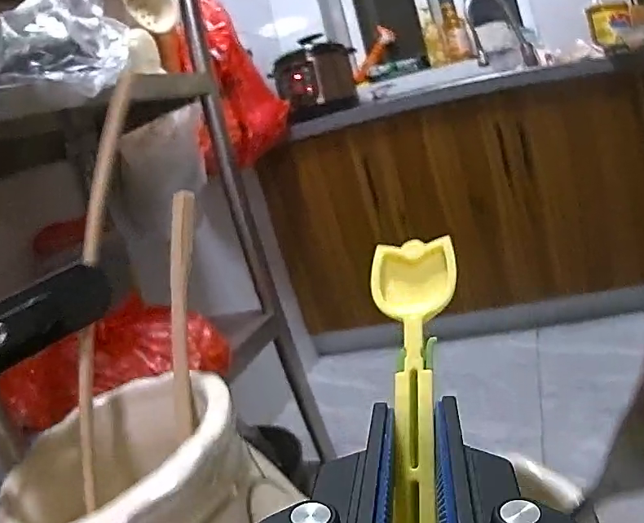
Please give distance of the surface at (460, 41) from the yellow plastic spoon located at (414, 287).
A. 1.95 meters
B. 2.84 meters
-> A. 1.95 meters
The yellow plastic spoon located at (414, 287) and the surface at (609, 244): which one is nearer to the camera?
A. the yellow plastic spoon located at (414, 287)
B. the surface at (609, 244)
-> A. the yellow plastic spoon located at (414, 287)
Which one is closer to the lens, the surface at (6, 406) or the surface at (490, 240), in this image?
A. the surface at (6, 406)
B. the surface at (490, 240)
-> A. the surface at (6, 406)
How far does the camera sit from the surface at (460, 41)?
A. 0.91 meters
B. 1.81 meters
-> B. 1.81 meters
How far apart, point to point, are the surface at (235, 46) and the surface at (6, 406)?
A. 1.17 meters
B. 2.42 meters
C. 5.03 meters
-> A. 1.17 meters
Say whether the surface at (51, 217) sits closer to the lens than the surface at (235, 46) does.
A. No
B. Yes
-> B. Yes
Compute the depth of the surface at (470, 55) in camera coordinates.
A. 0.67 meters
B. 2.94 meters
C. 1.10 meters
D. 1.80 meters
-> D. 1.80 meters
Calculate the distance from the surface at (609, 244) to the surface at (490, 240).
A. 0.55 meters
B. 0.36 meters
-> B. 0.36 meters
